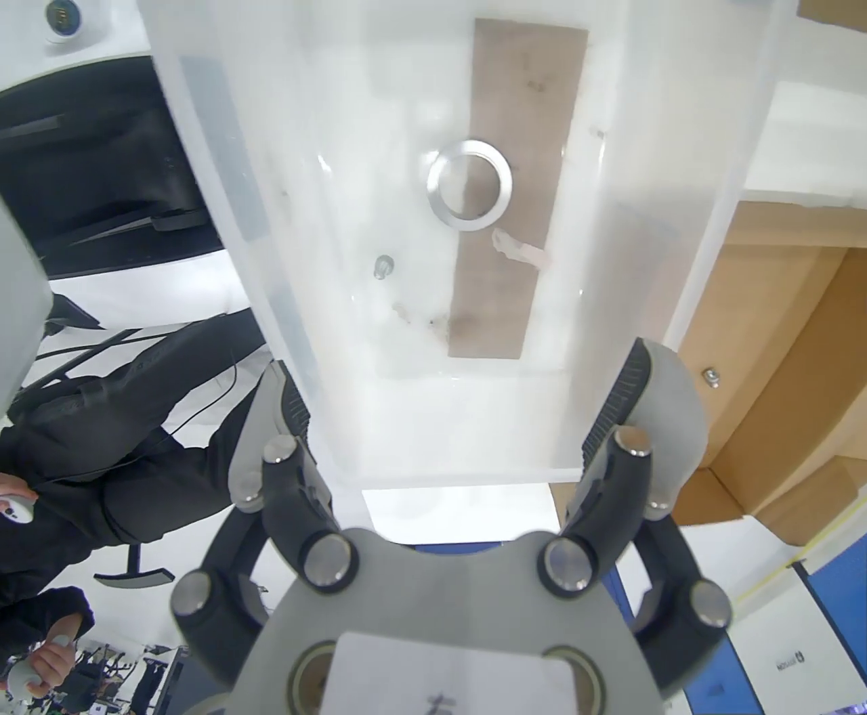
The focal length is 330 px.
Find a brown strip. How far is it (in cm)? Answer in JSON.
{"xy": [521, 88], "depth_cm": 17.4}
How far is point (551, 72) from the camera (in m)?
0.170
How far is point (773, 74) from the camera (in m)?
0.167
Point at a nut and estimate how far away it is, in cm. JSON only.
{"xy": [710, 377], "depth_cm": 29.6}
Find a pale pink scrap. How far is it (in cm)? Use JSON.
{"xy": [519, 249], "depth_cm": 22.7}
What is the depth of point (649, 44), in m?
0.162
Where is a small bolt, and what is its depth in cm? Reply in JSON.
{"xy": [383, 265], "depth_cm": 22.7}
